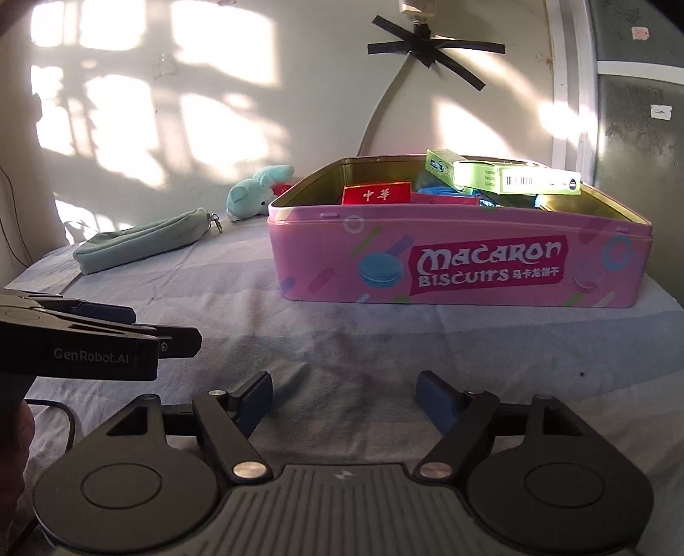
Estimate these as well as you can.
what depth is the surface at x=111, y=150 at
Roughly is fine. 0.45 metres.
Compare the depth of the surface at x=79, y=280 and the surface at x=319, y=100; which is closer to the camera? The surface at x=79, y=280.
Compute the depth of the surface at x=475, y=117 in camera coordinates. Roughly is fine. 0.44 metres.
Tell me the distance between the surface at x=111, y=150 and the surface at x=217, y=414. Roughly is fine. 0.65 metres.
Can you tell how far the surface at x=178, y=336 is from the camera? Roughly is fine. 0.17 metres.
Along the viewing direction, how far away is the surface at x=217, y=414? Roughly is fine. 0.08 metres.
depth of the surface at x=491, y=223
Roughly is fine. 0.18 metres.
